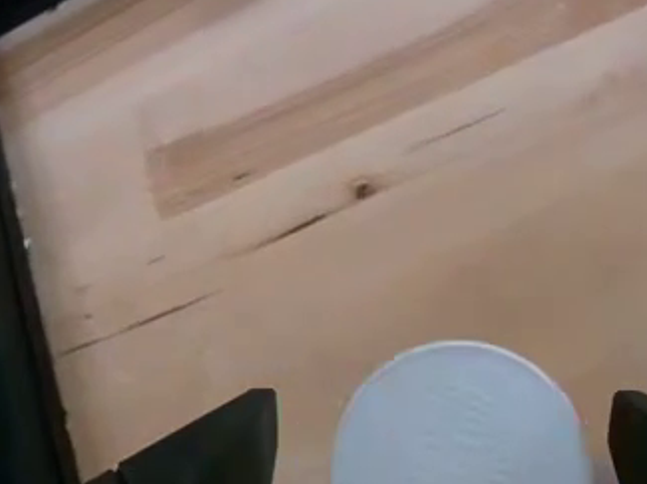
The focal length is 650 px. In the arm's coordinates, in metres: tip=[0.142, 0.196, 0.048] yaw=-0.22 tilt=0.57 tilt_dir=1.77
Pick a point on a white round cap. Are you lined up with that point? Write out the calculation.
White round cap: at (462, 475)
Where the gripper would land: (458, 422)
Error right in the picture: about 0.002 m
Error up in the picture: about -0.008 m
Picture right, in the arm's axes = (cos(yaw), sin(yaw)) = (cos(-0.22), sin(-0.22)) = (0.976, -0.218)
Picture up, in the arm's axes = (-sin(yaw), cos(yaw)) = (0.218, 0.976)
Move = error right * picture right + error up * picture up = 0.002 * (0.976, -0.218) + (-0.008) * (0.218, 0.976) = (0.000, -0.008) m
Goal = tip + move = (0.142, 0.196) + (0.000, -0.008) = (0.142, 0.188) m
Length of the move = sqrt(0.000^2 + (-0.008)^2) = 0.008 m
Lined up (within 0.02 m)? 0.008 < 0.02, so yes
